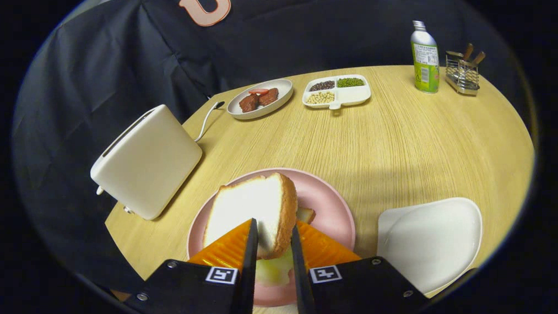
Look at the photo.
Calculate the distance from the toaster at (148, 160) to point (294, 147). In centimetres, please.
26.2 centimetres
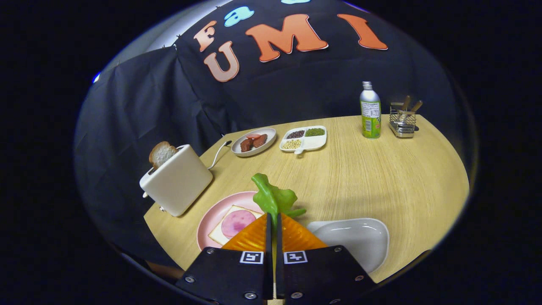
Calculate the distance from the leafy greens at (273, 195) to the bread slice at (217, 231). In centimetres, please.
13.7 centimetres
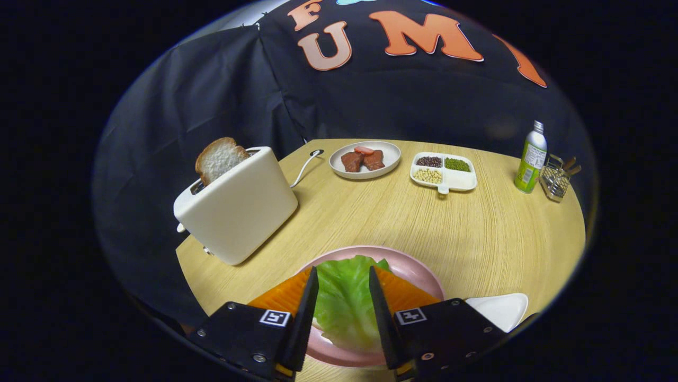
Calculate the distance from the leafy greens at (344, 302) to the toaster at (238, 204). In centimetres, please.
22.1 centimetres
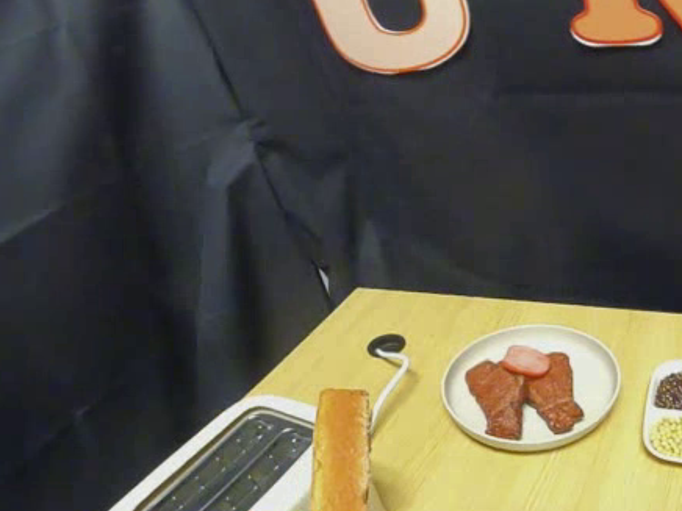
Calculate the distance from point (504, 360) to the toaster at (216, 499). In centimetres, please.
36.2 centimetres
